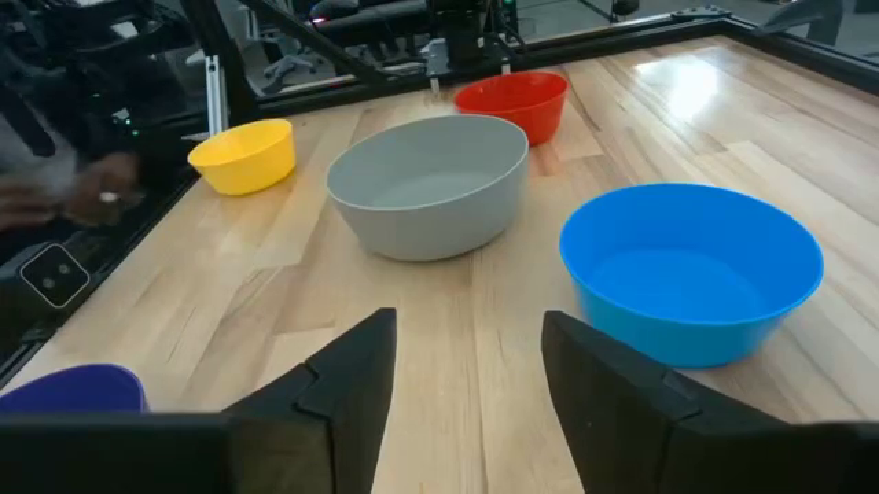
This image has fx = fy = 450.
With respect to the camera, is the grey bowl at (429, 184) moved farther or closer when it's brought to the light blue bowl at (692, 269)? Closer.
The grey bowl at (429, 184) is the target. Which way does the light blue bowl at (692, 269) have to move in the image to reach it, right or left? Left.
Up or down: where is the grey bowl at (429, 184) in the image relative to the light blue bowl at (692, 269)? Up.
Robot gripper fingers open to 20 cm: is the grey bowl at (429, 184) narrow enough to fit between them? Yep.
